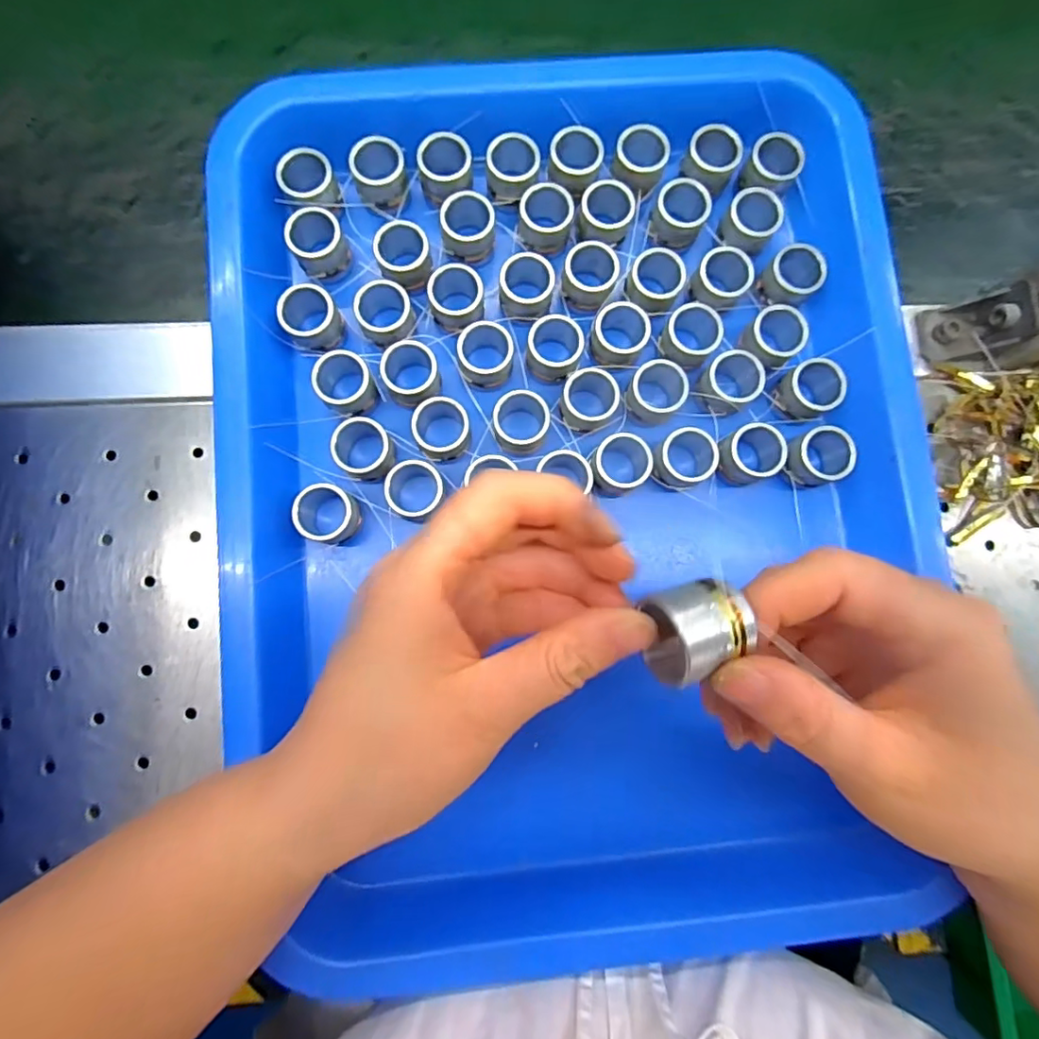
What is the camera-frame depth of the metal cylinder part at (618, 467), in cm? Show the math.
Edge pixels: (590, 463), (653, 463)
Actual size across the view ≈ 2.8 cm
Size in pixels = 653 − 590 = 63 px
Focal length ≈ 560 px
Distance from the camera = focal length × actual size ÷ size in pixels = 560 × 2.8 ÷ 63 = 24.9 cm
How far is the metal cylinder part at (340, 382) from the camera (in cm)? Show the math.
Edge pixels: (311, 383), (375, 383)
Actual size across the view ≈ 2.9 cm
Size in pixels = 375 − 311 = 64 px
Distance from the camera = focal length × actual size ÷ size in pixels = 560 × 2.9 ÷ 64 = 25.4 cm
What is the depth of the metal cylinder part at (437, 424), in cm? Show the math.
Edge pixels: (440, 396), (440, 460)
Actual size across the view ≈ 2.9 cm
Size in pixels = 460 − 396 = 64 px
Distance from the camera = focal length × actual size ÷ size in pixels = 560 × 2.9 ÷ 64 = 25.4 cm
